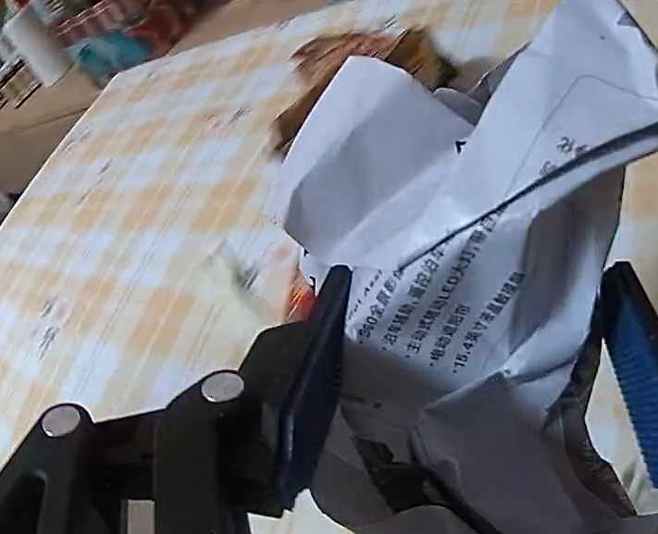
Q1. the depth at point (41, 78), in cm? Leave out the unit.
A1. 125.0

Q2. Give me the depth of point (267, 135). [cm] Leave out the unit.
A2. 46.1

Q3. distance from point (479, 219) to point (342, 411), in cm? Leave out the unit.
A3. 5.2

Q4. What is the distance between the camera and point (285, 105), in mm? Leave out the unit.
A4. 479

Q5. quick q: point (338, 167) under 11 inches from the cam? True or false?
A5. true

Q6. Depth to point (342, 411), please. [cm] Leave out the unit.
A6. 11.7

